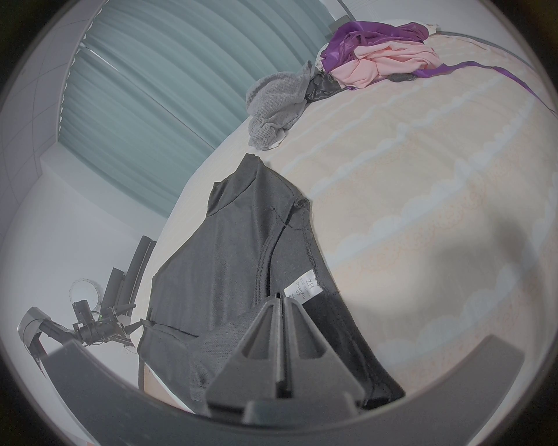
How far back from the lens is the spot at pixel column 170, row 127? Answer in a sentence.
The spot at pixel column 170, row 127 sits about 47.2 inches away.

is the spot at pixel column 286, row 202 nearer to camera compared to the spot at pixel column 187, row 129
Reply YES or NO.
YES

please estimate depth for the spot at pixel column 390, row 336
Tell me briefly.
About 2.4 inches.

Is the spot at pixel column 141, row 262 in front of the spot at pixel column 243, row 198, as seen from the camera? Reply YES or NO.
NO

